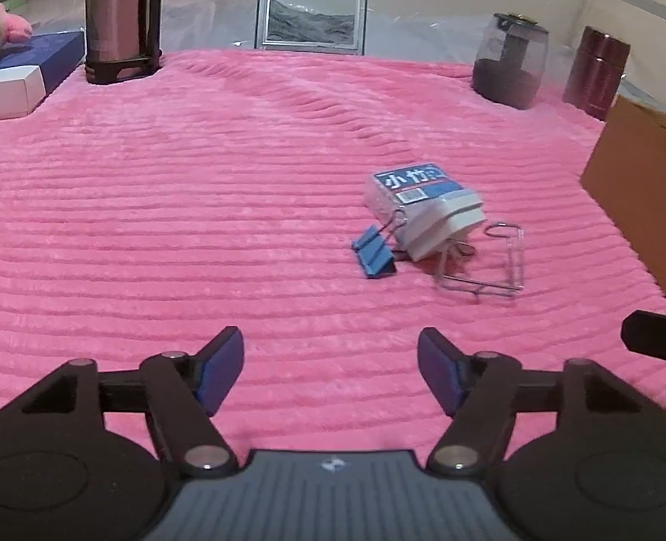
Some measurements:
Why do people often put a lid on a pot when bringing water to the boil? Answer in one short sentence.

A lid traps heat, so the water boils sooner.

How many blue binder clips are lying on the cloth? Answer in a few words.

One binder clip.

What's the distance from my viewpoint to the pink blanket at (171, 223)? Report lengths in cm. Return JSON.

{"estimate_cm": 33.5}

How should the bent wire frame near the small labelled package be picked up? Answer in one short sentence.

Grip one of its wires gently so that the frame doesn't bend or snag the cloth.

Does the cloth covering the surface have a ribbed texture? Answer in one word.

Yes

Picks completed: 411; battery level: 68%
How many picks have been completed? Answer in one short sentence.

411 picks have been completed.

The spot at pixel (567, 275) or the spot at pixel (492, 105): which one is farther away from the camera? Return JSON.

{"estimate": "spot at pixel (492, 105)"}

